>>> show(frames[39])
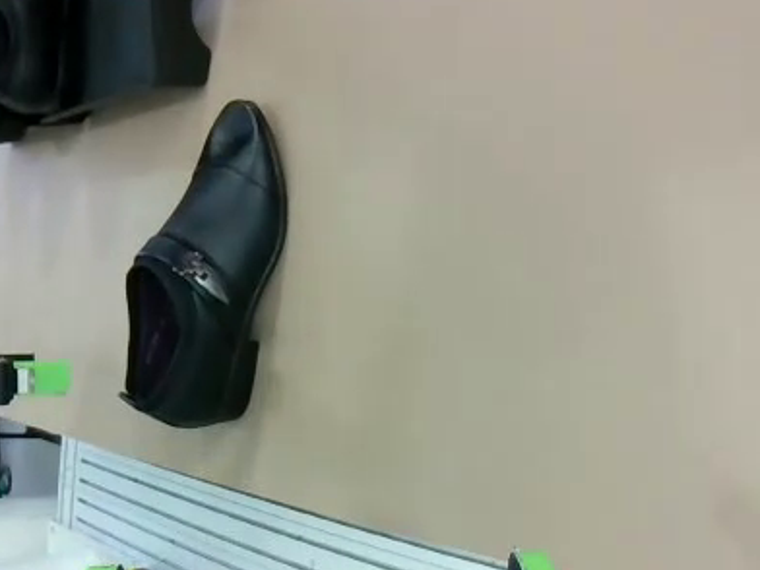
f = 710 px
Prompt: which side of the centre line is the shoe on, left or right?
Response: left

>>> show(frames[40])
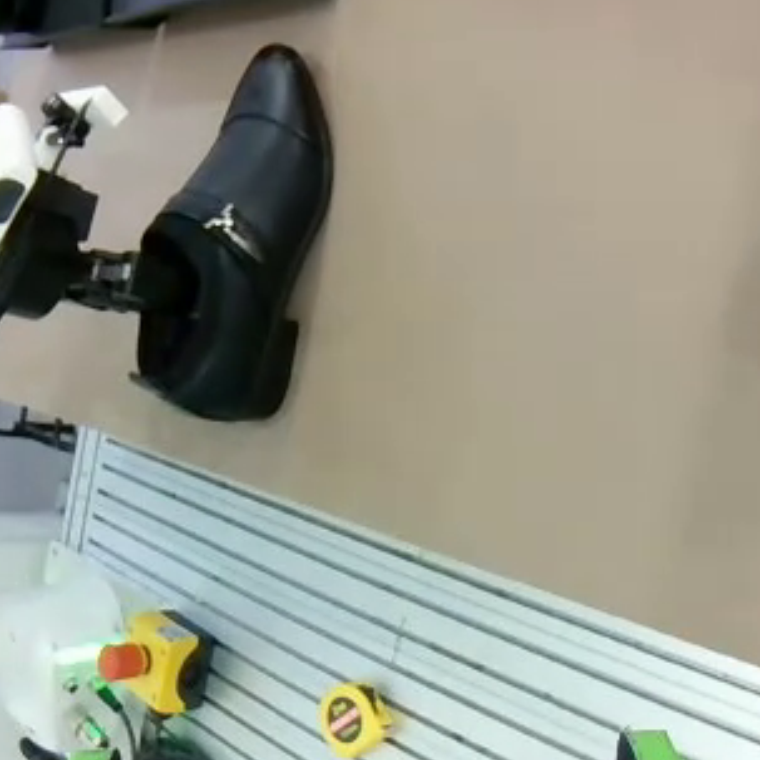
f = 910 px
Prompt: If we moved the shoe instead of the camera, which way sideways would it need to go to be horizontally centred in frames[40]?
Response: right

